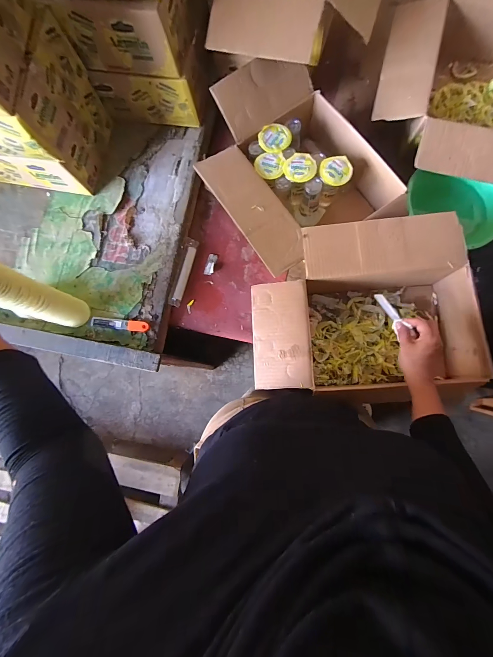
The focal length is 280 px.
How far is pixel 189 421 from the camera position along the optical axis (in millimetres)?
1371

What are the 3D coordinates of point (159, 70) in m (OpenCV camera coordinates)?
(-0.199, -0.590, 0.642)

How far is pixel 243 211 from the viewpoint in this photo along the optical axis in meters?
0.62

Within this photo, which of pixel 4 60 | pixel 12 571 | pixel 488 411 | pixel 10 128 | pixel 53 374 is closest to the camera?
pixel 12 571

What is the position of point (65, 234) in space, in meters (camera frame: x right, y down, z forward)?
(-0.494, -0.256, 0.763)

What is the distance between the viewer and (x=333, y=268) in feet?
1.96

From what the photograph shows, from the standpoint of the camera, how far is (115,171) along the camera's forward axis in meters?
0.84

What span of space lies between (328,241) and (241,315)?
0.902 feet

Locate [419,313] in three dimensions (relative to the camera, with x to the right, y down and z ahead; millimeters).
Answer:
(427, -36, 692)

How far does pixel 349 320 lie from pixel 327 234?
0.22 metres

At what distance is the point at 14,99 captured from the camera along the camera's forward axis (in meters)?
0.52

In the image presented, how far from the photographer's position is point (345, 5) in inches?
22.40

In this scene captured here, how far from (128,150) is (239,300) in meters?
0.59

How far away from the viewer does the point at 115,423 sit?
139.1 centimetres

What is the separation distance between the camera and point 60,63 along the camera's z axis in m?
0.61

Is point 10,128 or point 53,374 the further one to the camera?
point 53,374

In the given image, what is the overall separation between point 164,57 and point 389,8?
26.54 inches

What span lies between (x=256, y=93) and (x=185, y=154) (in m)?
0.24

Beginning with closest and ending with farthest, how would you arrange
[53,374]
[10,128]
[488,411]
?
1. [10,128]
2. [488,411]
3. [53,374]

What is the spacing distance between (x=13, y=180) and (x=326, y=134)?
2.813ft

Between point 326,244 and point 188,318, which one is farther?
point 188,318

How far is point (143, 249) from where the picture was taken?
751 millimetres

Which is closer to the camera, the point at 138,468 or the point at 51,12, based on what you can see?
the point at 51,12
